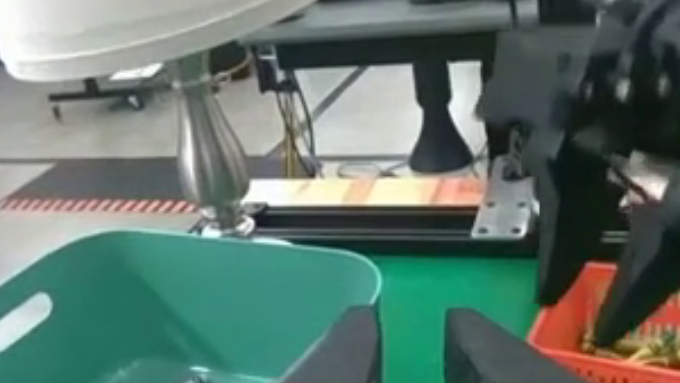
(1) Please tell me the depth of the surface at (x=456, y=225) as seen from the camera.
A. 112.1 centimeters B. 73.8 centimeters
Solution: B.
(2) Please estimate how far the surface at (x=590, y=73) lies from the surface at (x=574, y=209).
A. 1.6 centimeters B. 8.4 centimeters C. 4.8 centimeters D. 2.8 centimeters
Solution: B.
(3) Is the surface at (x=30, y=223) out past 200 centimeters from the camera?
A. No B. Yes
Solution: B.
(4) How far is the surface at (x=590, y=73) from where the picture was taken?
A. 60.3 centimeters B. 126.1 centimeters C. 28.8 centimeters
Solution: C.
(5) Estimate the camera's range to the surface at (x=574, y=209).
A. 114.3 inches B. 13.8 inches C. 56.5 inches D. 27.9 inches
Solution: B.
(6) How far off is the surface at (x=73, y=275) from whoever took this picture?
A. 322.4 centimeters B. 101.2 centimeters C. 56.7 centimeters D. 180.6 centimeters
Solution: C.
